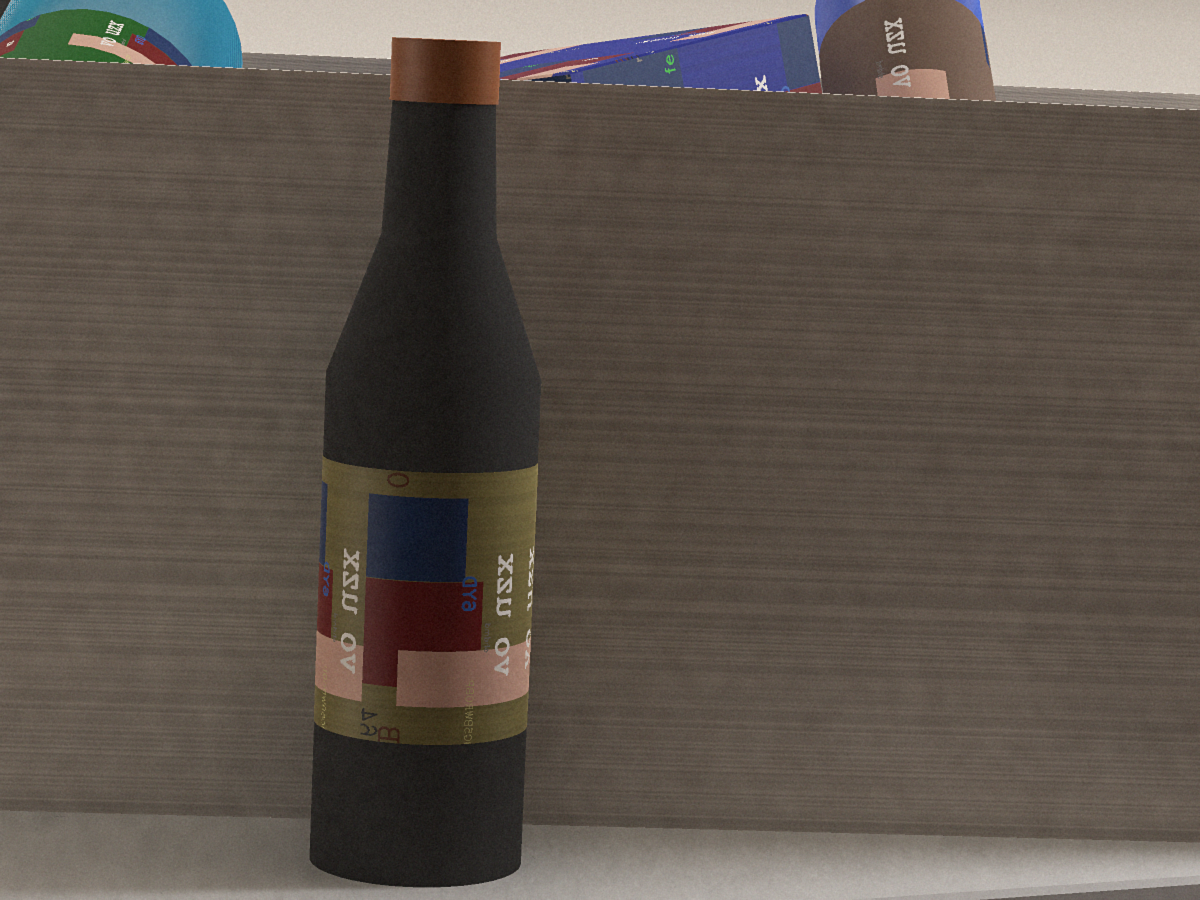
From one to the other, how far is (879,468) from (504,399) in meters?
0.135

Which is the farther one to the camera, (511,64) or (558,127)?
(511,64)

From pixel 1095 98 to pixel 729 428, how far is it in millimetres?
448

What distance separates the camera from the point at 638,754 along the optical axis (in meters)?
0.974

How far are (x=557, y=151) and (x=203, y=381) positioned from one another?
0.402 feet

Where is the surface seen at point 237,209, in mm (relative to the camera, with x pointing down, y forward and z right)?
(-69, 945, -105)

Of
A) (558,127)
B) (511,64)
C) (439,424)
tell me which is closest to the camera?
(439,424)

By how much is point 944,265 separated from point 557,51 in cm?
25.2

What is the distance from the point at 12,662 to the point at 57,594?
2.4cm

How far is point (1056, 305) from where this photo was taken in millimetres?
965

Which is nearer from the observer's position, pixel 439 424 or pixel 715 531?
pixel 439 424

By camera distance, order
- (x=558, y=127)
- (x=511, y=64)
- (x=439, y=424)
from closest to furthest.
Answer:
(x=439, y=424), (x=558, y=127), (x=511, y=64)

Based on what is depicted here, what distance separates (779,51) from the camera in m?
1.101

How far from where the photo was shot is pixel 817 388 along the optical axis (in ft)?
3.160

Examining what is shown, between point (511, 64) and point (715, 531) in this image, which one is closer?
point (715, 531)

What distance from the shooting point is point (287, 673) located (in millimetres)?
963

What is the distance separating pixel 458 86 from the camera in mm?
886

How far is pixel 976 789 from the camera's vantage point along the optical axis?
982 mm

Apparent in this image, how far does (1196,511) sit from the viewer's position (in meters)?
0.976

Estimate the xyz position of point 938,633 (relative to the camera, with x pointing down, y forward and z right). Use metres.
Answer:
(0.055, 0.975, 0.101)

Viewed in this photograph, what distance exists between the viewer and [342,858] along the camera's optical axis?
904 mm

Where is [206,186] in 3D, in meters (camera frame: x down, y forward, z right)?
(-0.076, 0.943, -0.113)

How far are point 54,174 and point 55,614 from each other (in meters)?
0.128
